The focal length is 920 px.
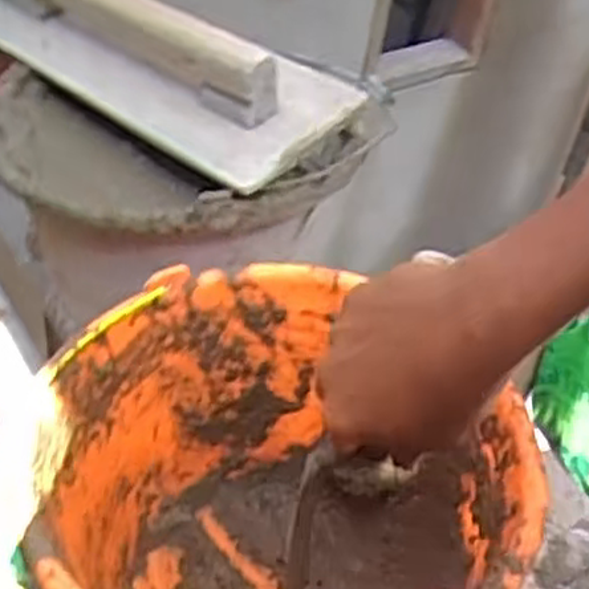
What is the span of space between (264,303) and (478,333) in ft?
0.760

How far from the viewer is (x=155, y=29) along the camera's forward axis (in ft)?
2.496

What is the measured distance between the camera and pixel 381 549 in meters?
0.659

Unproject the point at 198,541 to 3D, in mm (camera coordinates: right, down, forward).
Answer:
(-73, 188, 684)

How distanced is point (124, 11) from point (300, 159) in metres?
0.195

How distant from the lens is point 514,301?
419 millimetres

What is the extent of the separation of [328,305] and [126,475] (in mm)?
189

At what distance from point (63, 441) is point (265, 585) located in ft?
0.696

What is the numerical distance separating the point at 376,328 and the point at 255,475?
29.7 centimetres

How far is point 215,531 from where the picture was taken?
2.284 ft

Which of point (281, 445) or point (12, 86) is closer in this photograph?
point (281, 445)

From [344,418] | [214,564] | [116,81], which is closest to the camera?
[344,418]

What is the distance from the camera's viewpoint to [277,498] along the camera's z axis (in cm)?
71.5

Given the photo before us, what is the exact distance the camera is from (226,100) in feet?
2.391

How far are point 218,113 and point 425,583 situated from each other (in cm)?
38.6

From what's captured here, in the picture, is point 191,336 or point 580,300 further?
point 191,336

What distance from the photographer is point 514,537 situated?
0.488 m

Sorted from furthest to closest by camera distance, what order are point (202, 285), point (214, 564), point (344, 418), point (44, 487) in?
point (214, 564) → point (202, 285) → point (44, 487) → point (344, 418)

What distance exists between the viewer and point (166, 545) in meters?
0.684

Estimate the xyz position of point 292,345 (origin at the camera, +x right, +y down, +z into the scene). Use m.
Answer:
(-0.002, 0.036, 0.650)

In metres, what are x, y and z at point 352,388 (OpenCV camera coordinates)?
(0.029, 0.047, 0.463)

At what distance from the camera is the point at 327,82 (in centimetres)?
77.8

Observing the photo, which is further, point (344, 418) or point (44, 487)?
point (44, 487)
